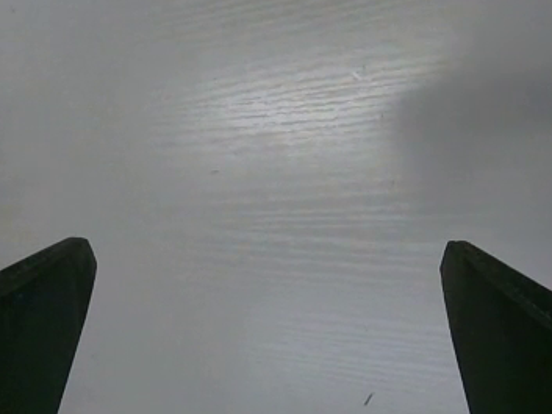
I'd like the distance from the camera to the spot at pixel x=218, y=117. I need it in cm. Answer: about 27 centimeters
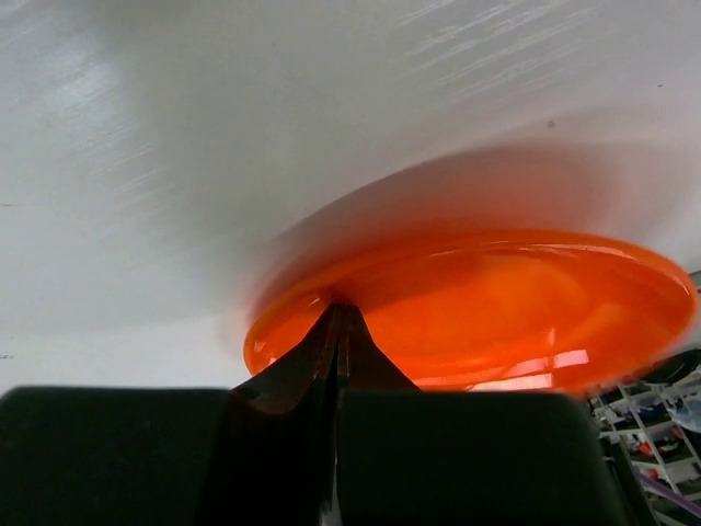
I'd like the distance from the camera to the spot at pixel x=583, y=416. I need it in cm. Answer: about 3 centimeters
